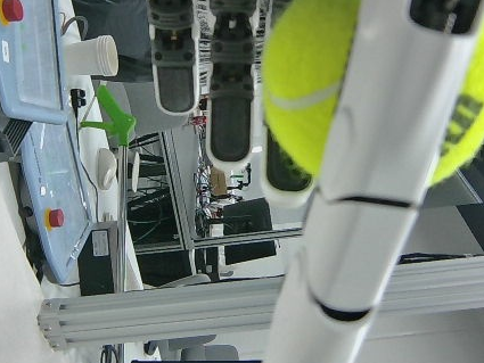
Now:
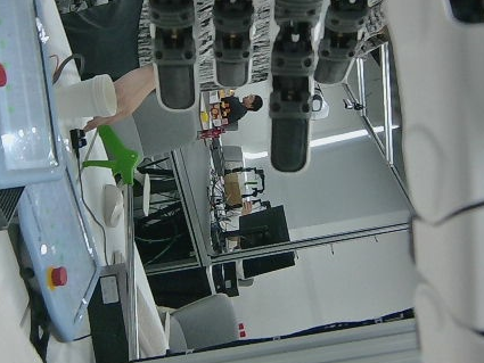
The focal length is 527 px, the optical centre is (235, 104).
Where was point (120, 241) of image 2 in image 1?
[111, 204]
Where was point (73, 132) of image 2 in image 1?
[73, 91]
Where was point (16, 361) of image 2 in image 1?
[16, 278]
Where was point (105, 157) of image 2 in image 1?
[101, 120]
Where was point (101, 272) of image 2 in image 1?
[93, 226]
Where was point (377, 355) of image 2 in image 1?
hidden
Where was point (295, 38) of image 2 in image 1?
out of view
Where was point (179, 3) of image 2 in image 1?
on the gripper
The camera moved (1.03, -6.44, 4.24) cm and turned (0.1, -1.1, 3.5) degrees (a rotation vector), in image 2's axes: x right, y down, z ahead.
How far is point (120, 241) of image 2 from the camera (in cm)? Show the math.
In image 1: (111, 204)
Lens distortion: small
Without the rotation = (111, 204) rotated by (-0.1, 1.1, -3.5) degrees = (128, 212)
Disparity in y = 212 - 241 = -29 px
Pixels from centre = 212 - 104 = 108 px
Depth = (focal length × move down - pixels from centre × move ahead) / disparity = (527 × (-6.44) - 108 × 4.24) / (-29) = (-3393.88 - 457.92) / (-29) = -3851.8 / (-29) = 132.8 cm
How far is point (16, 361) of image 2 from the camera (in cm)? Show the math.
In image 1: (16, 278)
Lens distortion: small
Without the rotation = (16, 278) rotated by (-0.1, 1.1, -3.5) degrees = (39, 290)
Disparity in y = 290 - 361 = -71 px
Pixels from centre = 290 - 104 = 186 px
Depth = (focal length × move down - pixels from centre × move ahead) / disparity = (527 × (-6.44) - 186 × 4.24) / (-71) = (-3393.88 - 788.64) / (-71) = -4182.52 / (-71) = 58.9 cm
